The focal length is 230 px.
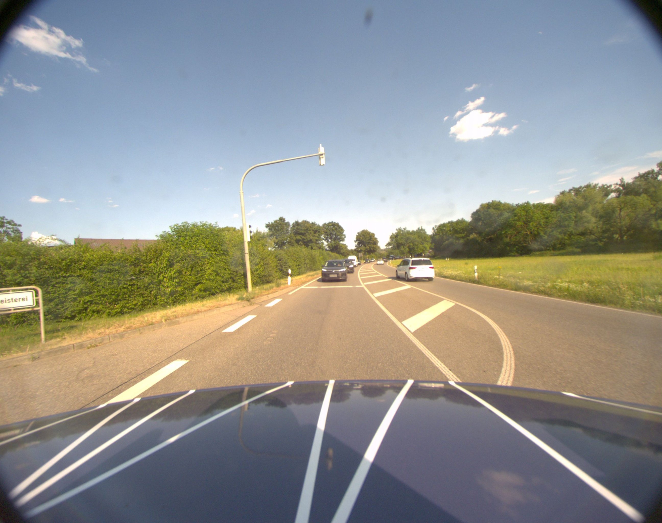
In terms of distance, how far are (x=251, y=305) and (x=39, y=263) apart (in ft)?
20.9

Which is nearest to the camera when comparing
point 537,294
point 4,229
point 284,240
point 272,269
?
point 537,294

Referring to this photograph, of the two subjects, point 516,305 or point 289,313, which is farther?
point 516,305

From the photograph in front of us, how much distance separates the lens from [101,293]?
781 cm

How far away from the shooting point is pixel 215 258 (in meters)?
11.1

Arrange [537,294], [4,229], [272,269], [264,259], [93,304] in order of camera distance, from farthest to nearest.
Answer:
[4,229]
[272,269]
[264,259]
[537,294]
[93,304]

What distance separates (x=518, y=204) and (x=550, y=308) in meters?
75.9

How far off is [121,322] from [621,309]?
1539cm

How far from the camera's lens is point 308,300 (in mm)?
9812

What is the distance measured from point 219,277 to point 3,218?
58.4 m

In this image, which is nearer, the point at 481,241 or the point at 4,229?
the point at 4,229

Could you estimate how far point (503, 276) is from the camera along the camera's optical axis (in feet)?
46.1

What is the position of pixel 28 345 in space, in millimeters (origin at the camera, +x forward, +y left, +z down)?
(5337, 6967, 1859)

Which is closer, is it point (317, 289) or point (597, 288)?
point (597, 288)

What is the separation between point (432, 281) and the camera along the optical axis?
546 inches

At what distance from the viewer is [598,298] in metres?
7.87

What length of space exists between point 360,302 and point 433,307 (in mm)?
2636

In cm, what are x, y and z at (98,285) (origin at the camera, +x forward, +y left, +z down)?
(780, 784, 70)

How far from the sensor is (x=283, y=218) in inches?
3138

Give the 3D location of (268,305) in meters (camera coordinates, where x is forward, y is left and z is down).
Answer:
(9.07, 2.51, 1.61)

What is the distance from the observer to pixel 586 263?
15.9 metres

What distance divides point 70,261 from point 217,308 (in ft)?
16.1

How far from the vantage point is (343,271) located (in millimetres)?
17353
